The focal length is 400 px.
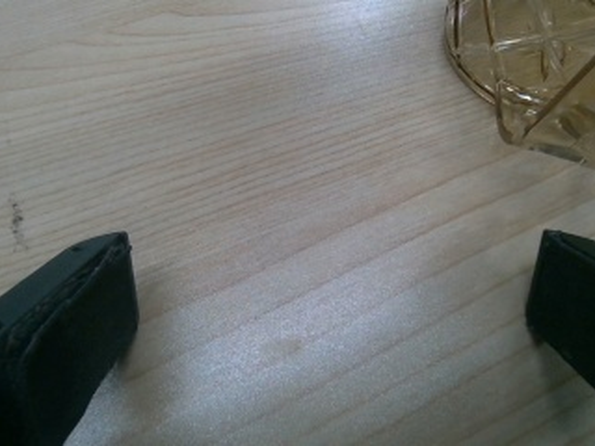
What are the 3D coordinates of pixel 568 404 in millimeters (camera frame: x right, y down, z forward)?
(65, 43, 97)

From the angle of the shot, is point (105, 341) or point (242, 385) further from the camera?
point (242, 385)

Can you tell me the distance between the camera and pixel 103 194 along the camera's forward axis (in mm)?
111

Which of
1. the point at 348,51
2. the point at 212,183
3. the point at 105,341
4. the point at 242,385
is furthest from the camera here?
the point at 348,51

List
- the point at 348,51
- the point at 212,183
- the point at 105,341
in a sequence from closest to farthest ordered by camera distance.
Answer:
1. the point at 105,341
2. the point at 212,183
3. the point at 348,51

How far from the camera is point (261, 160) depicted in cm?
12.0

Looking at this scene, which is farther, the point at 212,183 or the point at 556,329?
the point at 212,183

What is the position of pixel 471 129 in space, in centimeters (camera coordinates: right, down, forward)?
(5.5, -3.0, 13.0)

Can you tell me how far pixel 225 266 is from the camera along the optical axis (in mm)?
106

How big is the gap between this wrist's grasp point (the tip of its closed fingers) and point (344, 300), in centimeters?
1.7

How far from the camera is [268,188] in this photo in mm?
116

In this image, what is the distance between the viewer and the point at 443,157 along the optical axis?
0.409 feet

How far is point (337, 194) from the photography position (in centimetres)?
11.7

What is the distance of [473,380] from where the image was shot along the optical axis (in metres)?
0.098

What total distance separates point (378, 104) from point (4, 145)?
0.116m

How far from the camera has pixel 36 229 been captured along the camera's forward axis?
4.16 inches

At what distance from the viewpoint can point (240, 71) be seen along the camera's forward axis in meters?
0.134

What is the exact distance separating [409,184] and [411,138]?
17 millimetres

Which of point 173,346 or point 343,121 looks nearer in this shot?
point 173,346

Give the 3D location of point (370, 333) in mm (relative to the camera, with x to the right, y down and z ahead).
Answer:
(18, 28, 101)

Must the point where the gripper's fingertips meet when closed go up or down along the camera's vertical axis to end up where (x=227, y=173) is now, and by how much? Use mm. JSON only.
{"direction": "up", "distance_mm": 21}

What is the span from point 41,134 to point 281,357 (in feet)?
0.318

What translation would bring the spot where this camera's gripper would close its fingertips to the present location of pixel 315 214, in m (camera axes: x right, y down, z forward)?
(-0.003, -0.009, 0.001)

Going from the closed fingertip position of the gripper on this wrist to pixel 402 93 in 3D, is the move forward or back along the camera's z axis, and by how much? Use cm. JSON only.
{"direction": "forward", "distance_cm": 2.1}

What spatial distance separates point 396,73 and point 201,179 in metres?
0.076

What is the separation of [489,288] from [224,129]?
89mm
